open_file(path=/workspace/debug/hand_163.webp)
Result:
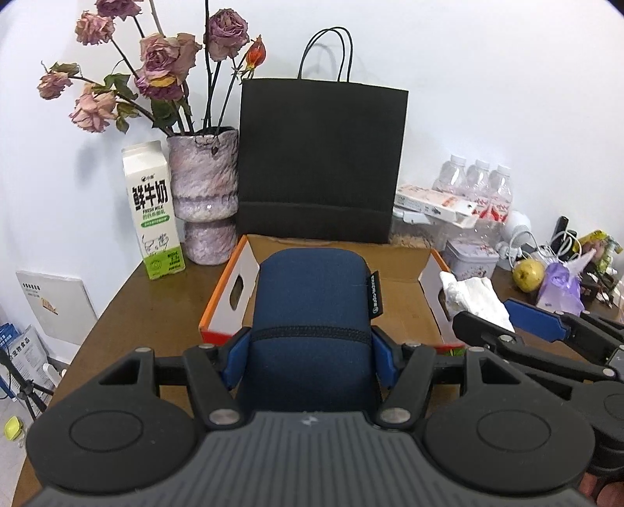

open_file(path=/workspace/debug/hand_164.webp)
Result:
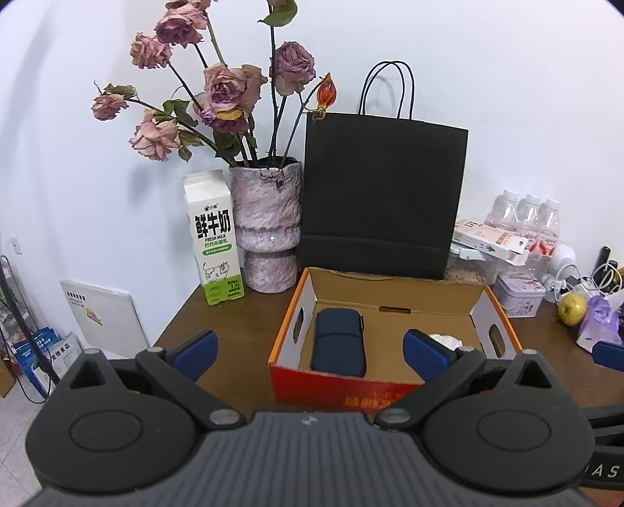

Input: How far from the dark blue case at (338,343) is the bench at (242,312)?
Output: approx. 191 mm
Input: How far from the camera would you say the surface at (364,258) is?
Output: approx. 481 mm
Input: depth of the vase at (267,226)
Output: approx. 465 mm
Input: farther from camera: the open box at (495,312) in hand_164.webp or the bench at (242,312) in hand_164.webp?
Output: the bench
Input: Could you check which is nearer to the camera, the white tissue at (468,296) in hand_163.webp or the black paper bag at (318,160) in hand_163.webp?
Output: the white tissue
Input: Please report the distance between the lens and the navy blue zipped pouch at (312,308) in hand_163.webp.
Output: approx. 137 mm
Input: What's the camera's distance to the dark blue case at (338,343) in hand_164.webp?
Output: approx. 386 mm
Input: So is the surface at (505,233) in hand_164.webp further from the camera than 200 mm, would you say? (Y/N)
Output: Y
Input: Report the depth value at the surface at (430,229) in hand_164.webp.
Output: approx. 439 mm
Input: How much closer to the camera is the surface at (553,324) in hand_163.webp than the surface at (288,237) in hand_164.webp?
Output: 352 mm
